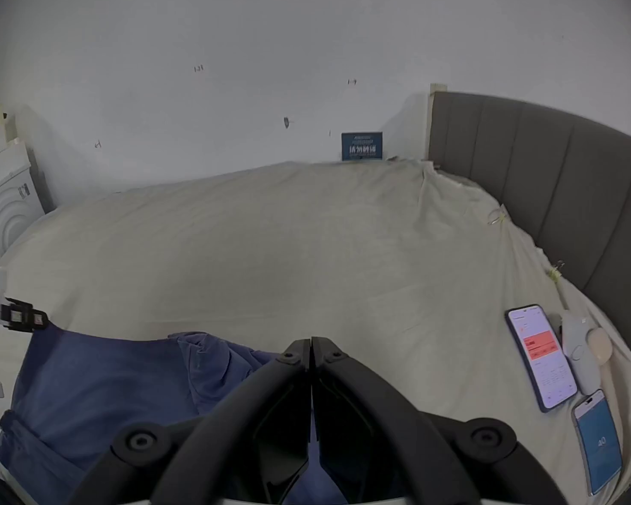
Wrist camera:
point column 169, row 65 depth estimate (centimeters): 67.6
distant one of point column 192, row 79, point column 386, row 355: point column 192, row 79
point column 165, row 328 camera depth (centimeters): 31.6
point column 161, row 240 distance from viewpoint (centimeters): 50.9
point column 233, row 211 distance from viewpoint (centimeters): 60.1
